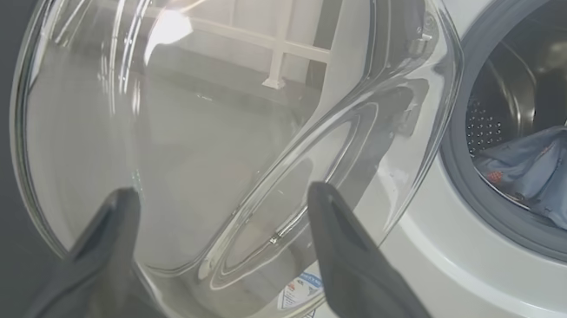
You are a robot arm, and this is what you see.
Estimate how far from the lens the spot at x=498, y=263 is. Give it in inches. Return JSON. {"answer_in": 20.7}
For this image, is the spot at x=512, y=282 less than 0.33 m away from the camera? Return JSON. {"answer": false}
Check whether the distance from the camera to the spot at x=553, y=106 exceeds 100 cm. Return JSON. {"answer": false}
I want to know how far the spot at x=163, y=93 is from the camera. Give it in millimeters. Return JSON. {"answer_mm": 181}
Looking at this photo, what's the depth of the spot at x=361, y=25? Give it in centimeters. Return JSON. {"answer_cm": 24.9}
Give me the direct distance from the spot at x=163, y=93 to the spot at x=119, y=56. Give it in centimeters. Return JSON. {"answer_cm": 2.5}
